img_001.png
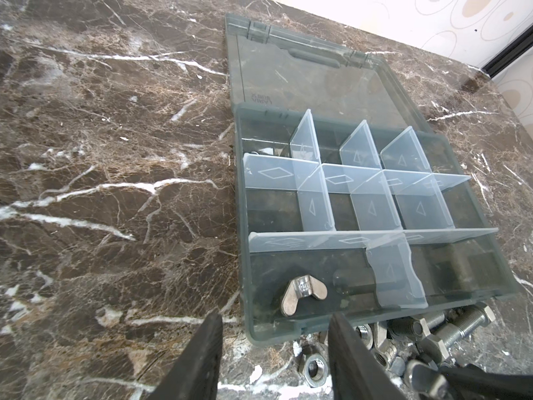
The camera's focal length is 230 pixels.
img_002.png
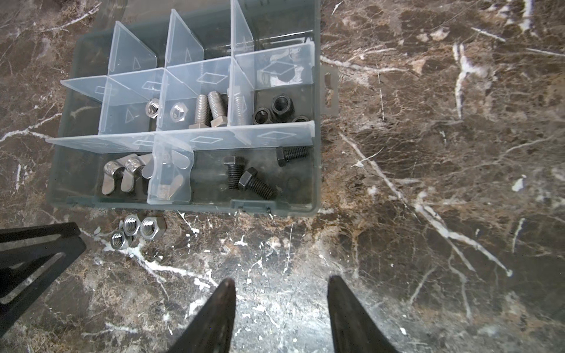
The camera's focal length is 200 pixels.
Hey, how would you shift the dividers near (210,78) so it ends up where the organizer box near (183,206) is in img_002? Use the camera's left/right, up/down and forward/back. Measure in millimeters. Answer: 15 to the left, 120 down and 27 back
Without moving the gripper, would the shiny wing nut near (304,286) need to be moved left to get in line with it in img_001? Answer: yes
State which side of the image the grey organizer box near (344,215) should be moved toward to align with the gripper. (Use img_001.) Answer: left
